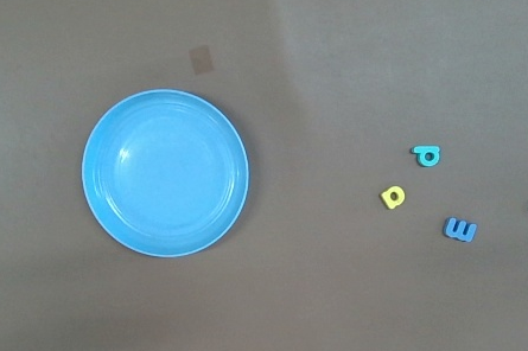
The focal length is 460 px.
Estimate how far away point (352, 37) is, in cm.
54.0
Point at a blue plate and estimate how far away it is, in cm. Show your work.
Location: (164, 165)
Edge pixels: (105, 113), (224, 232)
Size in the image = √((224 − 105)² + (232 − 113)²) = 168 px
Physical size ≈ 19.8 cm
Depth = focal length × physical size / size in the image = 460 × 19.8 / 168 = 54.2 cm
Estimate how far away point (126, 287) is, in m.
0.594
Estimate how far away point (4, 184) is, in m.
0.571
